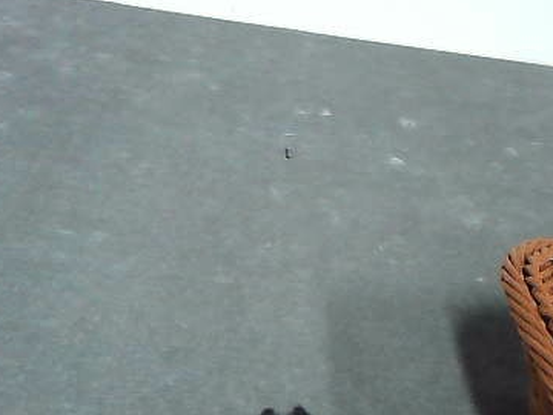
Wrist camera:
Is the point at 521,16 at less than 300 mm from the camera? no
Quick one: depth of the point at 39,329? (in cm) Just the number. 30.7
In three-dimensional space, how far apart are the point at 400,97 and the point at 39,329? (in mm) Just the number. 402
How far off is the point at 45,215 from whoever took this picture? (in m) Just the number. 0.384
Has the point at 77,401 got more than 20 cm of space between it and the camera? yes
